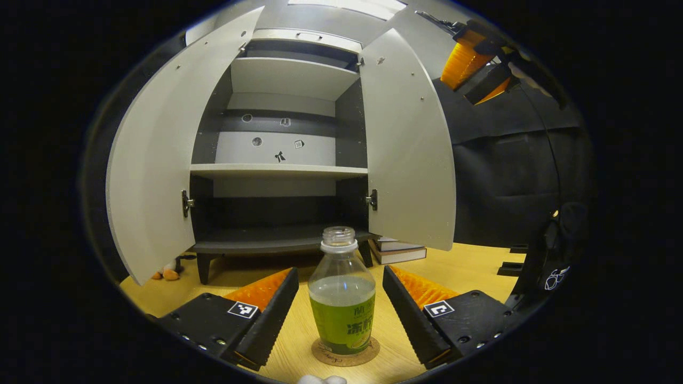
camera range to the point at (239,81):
16.5 in.
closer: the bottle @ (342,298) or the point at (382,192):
The bottle @ (342,298).
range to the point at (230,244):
12.2 in.
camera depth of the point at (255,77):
16.8 in.
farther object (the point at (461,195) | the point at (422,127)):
The point at (461,195).
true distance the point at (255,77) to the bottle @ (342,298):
28.8 in.
